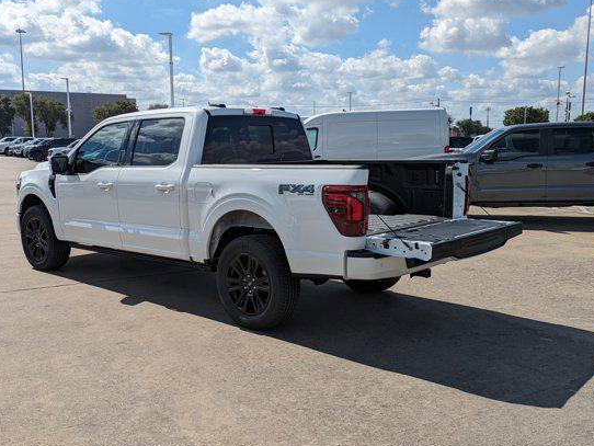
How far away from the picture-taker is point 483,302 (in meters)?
6.14

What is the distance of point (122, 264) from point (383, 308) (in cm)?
404

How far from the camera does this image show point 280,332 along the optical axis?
5226 millimetres

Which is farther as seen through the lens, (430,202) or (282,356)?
(430,202)

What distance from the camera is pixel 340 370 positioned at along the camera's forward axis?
4337mm

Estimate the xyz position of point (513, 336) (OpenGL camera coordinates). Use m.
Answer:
(1.87, -0.99, -5.08)

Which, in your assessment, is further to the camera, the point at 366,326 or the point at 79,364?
the point at 366,326

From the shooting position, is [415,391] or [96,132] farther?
[96,132]

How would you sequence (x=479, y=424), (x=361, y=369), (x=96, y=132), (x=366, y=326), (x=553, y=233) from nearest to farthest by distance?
(x=479, y=424) < (x=361, y=369) < (x=366, y=326) < (x=96, y=132) < (x=553, y=233)

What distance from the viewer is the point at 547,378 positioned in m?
4.19

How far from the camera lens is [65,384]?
13.4 ft

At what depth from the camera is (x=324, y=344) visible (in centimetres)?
491

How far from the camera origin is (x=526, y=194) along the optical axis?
11.6 m

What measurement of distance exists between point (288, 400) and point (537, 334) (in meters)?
2.53

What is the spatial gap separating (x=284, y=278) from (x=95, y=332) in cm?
178

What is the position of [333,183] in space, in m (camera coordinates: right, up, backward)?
(0.28, 0.30, -4.43)

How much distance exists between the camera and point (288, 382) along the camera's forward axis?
4115 millimetres

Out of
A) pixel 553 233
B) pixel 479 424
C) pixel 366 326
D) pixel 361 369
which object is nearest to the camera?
pixel 479 424

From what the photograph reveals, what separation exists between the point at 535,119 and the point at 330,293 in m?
81.4

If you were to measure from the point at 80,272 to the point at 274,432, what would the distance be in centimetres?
506

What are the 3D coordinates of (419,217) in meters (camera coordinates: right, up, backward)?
(1.23, 0.05, -5.89)

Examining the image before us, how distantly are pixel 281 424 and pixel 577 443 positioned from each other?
5.52ft

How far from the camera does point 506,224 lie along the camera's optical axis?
18.2 feet
